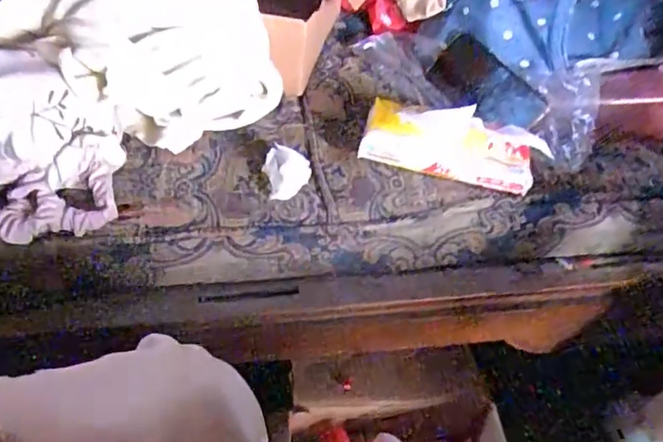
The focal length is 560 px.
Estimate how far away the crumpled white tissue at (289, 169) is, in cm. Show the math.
Endpoints: (283, 145), (283, 201)
Actual size ~ 5.8 cm
Size in pixels = 201 - 145 = 56 px
Distance = focal length * actual size / size in pixels = 560 * 5.8 / 56 = 58.0 cm
